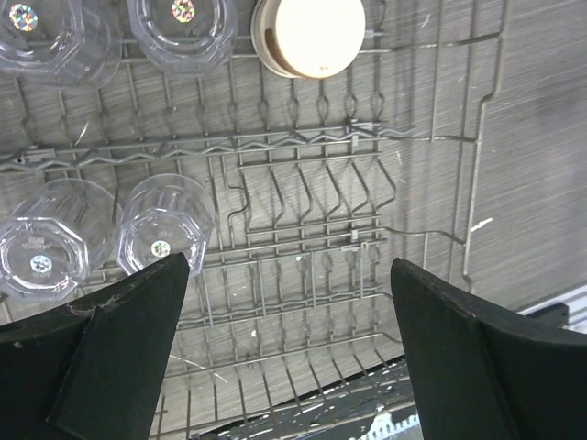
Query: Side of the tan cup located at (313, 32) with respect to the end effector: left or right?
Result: Right
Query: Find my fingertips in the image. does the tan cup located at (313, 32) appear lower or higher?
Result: Higher
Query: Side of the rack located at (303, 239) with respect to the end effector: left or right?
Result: Right
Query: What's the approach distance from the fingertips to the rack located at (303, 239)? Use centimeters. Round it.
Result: 15 cm
